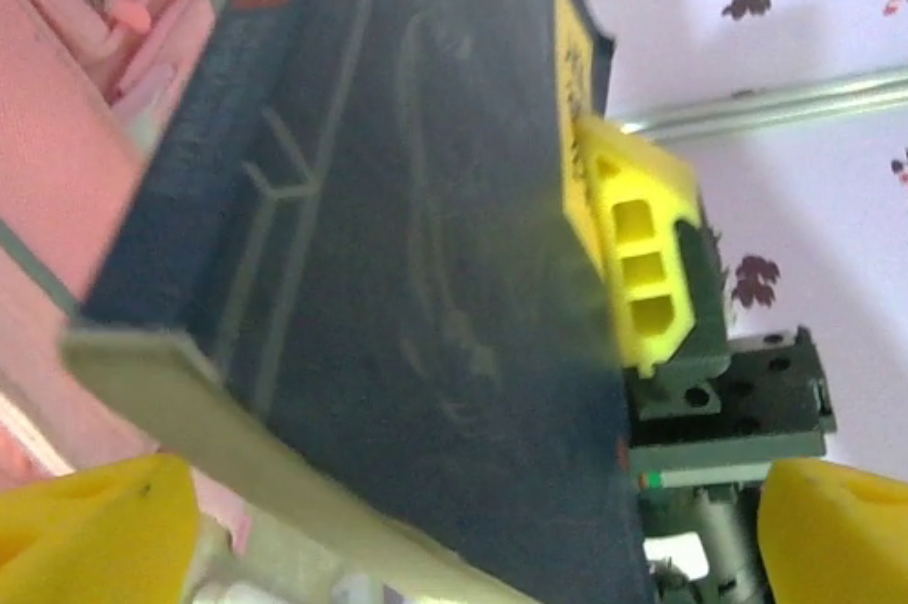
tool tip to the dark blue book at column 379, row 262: 4 cm
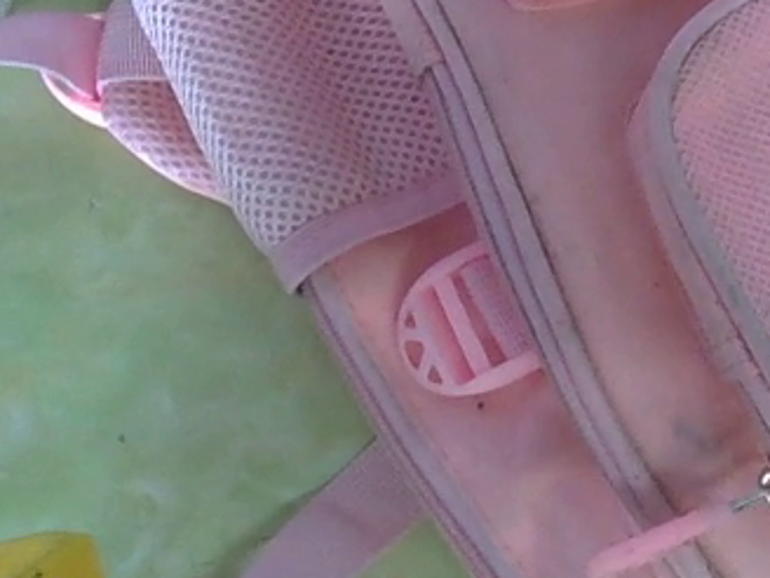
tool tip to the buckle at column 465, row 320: 11 cm
